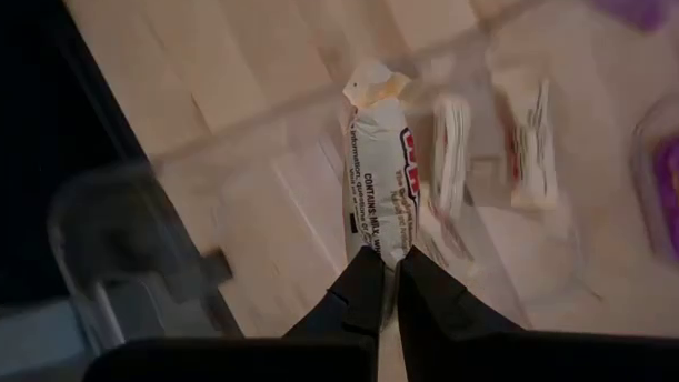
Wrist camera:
Operator: how far apart the whitish-cream candy at <376, 160> and the spot at pixel <186, 36>
Roughly is fine.
Robot: 8 in
Operator: Can you tell me whether the spot at pixel <186, 36> or the whitish-cream candy at <376, 160> is closer to the camera?
Robot: the whitish-cream candy at <376, 160>
Operator: Could you check if the spot at pixel <518, 264> is closer to the camera than 5.9 in?
Robot: no
Operator: How much is the distance from the spot at pixel <530, 141> to the spot at pixel <446, 261>? Roughly is fine.
Robot: 4 in
Operator: Give me the range from the camera to the spot at pixel <198, 245>. Roughly is fine.
Robot: 11 in
Operator: Out of the spot at pixel <530, 141> and the spot at pixel <446, 261>, which one is the farther away?
Robot: the spot at pixel <446, 261>
